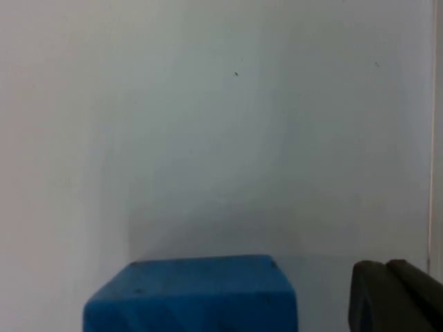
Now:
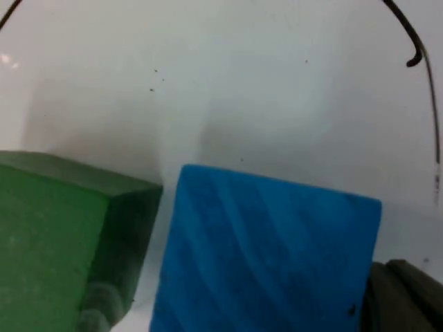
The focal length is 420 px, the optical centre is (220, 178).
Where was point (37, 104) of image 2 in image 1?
out of view
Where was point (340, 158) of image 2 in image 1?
out of view
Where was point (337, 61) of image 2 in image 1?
out of view
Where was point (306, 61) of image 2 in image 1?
out of view
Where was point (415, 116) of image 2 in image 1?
out of view
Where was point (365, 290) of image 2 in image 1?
on the gripper
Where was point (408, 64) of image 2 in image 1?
out of view
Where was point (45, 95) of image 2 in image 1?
out of view
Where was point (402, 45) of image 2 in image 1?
out of view
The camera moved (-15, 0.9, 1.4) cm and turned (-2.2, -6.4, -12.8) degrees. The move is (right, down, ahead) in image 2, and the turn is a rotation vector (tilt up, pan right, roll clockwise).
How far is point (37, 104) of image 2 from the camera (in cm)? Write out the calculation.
Match in image 1: out of view, so can't triangulate
Depth by eye ≈ 16.8 cm
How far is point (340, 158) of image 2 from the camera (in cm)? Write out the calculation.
Match in image 1: out of view, so can't triangulate
Depth by eye ≈ 15.3 cm
